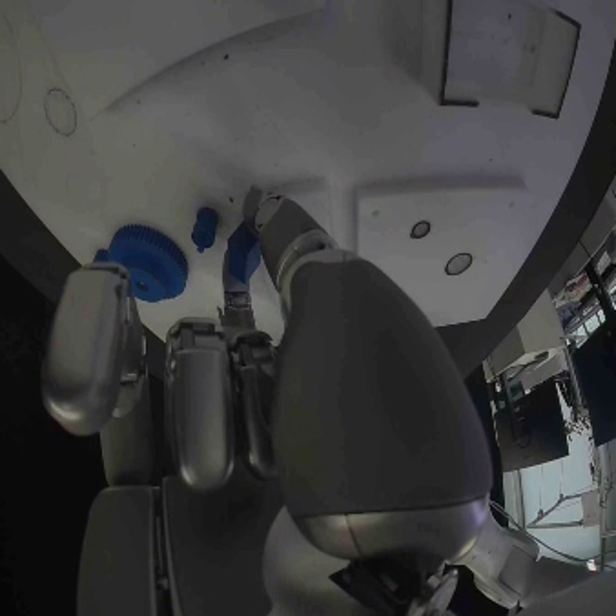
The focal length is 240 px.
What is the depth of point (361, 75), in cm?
8.4
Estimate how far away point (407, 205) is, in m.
0.123
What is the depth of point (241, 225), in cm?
13.8
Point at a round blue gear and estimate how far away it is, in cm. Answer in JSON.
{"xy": [155, 263], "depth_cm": 15.1}
